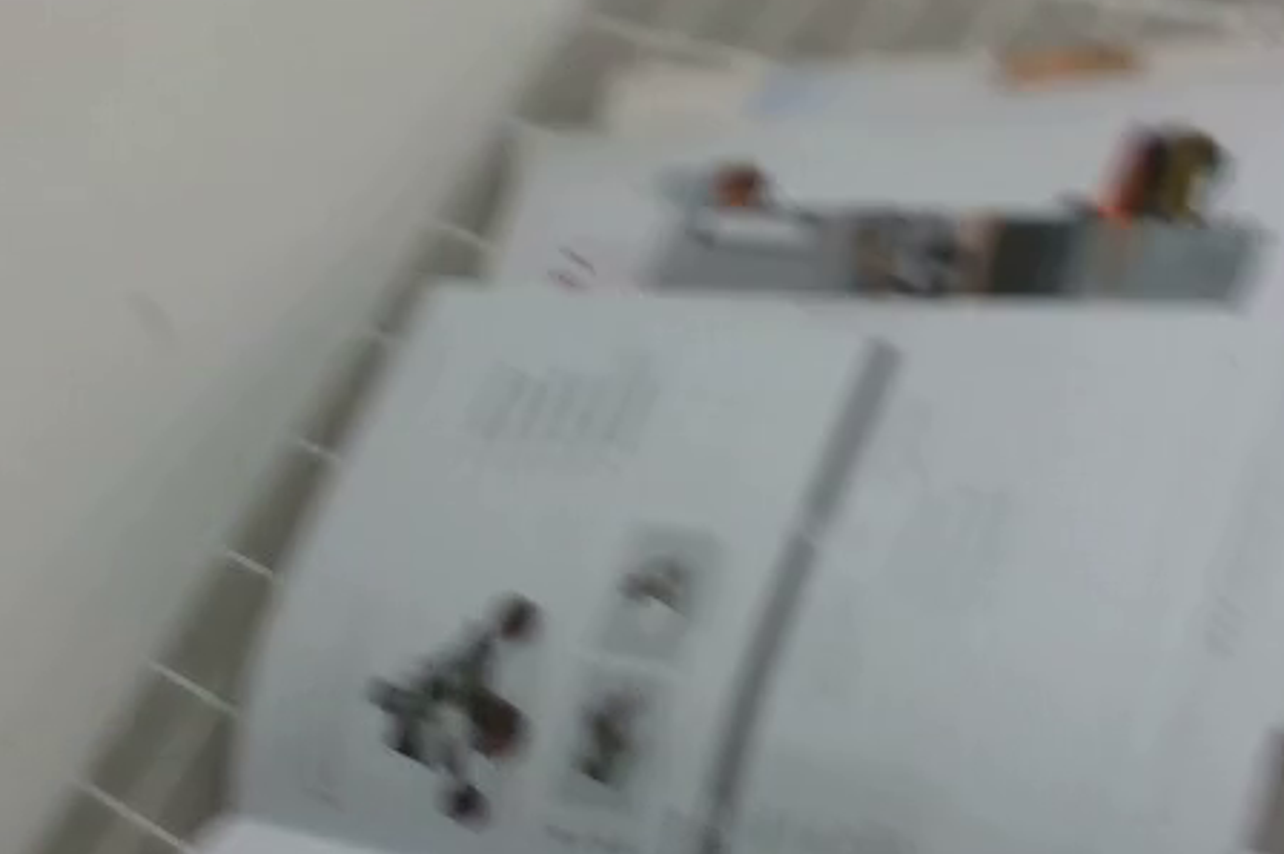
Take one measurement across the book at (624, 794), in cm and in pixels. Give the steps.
Real size: about 32.4 cm
Endpoints: (240, 783), (1248, 814)
Size in the image = sqrt((1248 - 240)^2 + (814 - 783)^2) = 1008 px
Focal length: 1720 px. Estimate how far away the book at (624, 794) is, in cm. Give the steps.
Depth = focal length * real size / size in the image = 1720 * 32.4 / 1008 = 55.3 cm
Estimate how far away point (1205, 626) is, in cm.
47.5
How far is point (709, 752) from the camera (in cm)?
52.6
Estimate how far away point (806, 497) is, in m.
0.55
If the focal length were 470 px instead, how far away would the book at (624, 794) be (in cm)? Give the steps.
Depth = focal length * real size / size in the image = 470 * 32.4 / 1008 = 15.1 cm
